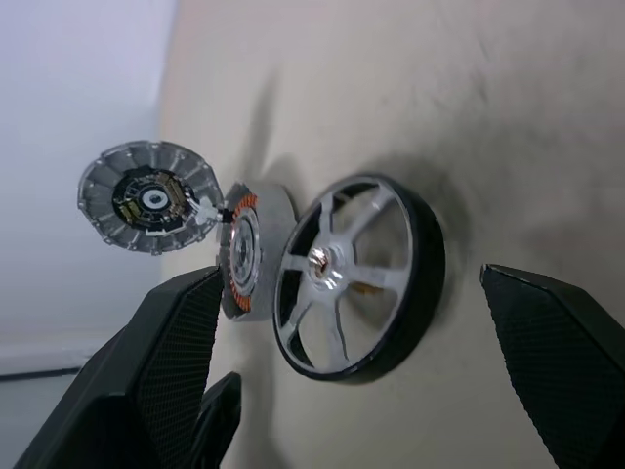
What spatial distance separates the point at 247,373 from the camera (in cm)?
31.1

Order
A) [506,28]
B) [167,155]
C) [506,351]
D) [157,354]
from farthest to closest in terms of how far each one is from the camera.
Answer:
[167,155] > [506,28] > [506,351] > [157,354]

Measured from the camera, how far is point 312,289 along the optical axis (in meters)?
0.154

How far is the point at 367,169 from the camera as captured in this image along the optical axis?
0.181 meters

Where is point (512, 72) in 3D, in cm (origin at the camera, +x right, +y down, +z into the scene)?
(6.2, -5.0, 11.7)

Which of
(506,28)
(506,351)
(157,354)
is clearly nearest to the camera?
(157,354)

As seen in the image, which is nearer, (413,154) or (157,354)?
(157,354)

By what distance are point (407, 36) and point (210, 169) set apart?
0.157 meters

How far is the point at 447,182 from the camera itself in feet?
0.450

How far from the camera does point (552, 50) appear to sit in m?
0.107

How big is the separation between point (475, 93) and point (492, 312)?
0.076 meters

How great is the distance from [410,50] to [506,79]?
51 millimetres

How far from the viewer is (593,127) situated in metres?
0.098

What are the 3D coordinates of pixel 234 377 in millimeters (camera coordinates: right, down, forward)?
(-53, 100, 266)

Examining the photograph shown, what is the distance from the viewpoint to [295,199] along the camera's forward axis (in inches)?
9.70

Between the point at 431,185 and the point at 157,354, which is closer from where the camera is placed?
the point at 157,354

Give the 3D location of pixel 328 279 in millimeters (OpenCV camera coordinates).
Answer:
(7, 17, 147)

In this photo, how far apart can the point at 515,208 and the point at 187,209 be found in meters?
0.219

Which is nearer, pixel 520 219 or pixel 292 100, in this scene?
pixel 520 219

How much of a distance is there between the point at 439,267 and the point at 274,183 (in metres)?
0.175

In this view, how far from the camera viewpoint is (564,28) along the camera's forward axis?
10.5 centimetres

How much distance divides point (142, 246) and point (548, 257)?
25.1 cm

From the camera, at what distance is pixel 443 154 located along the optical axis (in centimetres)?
14.0
